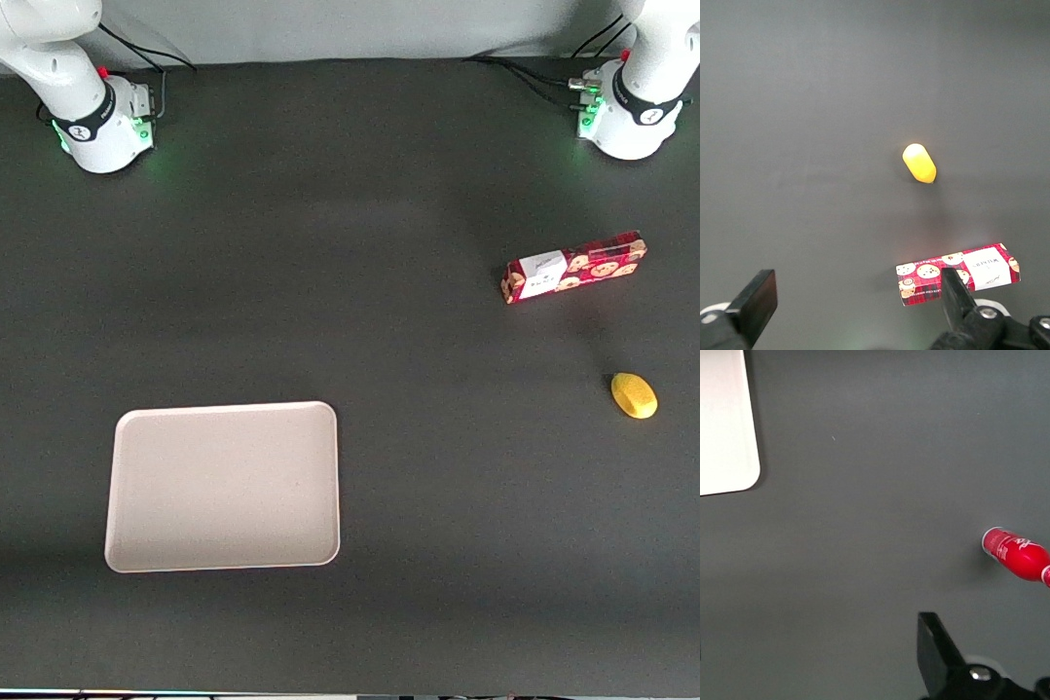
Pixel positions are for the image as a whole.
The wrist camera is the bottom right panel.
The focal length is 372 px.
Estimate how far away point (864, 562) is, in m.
0.603
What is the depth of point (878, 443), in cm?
58.5
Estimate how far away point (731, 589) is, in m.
0.610
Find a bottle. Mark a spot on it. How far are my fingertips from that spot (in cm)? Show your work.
Where the fingertips would meet: at (804, 619), depth ≈ 15.5 cm
Bottle: at (1027, 562), depth ≈ 46.6 cm
Forward = object depth - fingertip depth = 46.6 - 15.5 = 31.1 cm
Right of the fingertips ≈ 26.3 cm
Down from the fingertips ≈ 3.7 cm
Straight-line distance = sqrt(forward^2 + right^2 + down^2) = sqrt(31.1^2 + 26.3^2 + 3.7^2) = 40.9 cm
